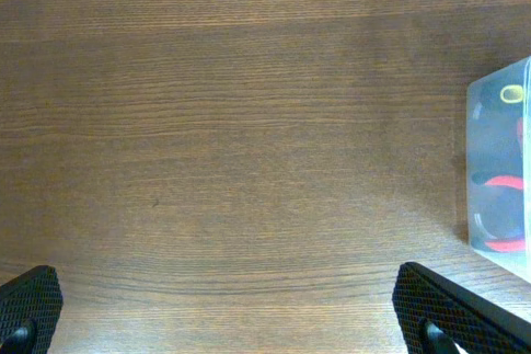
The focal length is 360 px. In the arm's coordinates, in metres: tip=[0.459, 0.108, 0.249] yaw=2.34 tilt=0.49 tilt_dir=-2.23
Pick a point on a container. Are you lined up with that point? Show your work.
Container: at (524, 100)
Where the gripper would land: (248, 198)
Offset right in the picture: about 0.193 m
Offset up in the picture: about 0.079 m
Picture right, in the arm's axes = (cos(yaw), sin(yaw)) = (cos(2.34), sin(2.34)) = (-0.696, 0.718)
Picture up, in the arm's axes = (-sin(yaw), cos(yaw)) = (-0.718, -0.696)
Move = offset right * picture right + offset up * picture up = 0.193 * (-0.696, 0.718) + 0.079 * (-0.718, -0.696) = (-0.191, 0.084) m
Target = tip + move = (0.459, 0.108) + (-0.191, 0.084) = (0.268, 0.192) m
Distance to move = sqrt((-0.191)^2 + 0.084^2) = 0.209 m
Lined up (within 0.02 m)? 0.209 >= 0.02, so no
